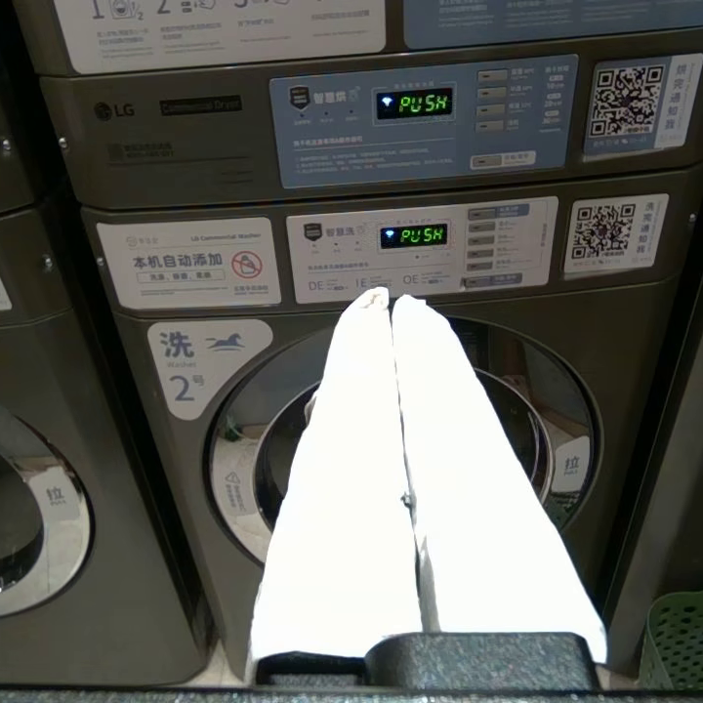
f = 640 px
Trimming one side off the image so that the washer at 516,342 is cut out, which side goes, the left or right?
(1) right
(2) left
-> 1
Suppose a half-photo thumbnail must exclude the washer at 516,342. Which half, left or right, should it show?
(1) right
(2) left
-> 2
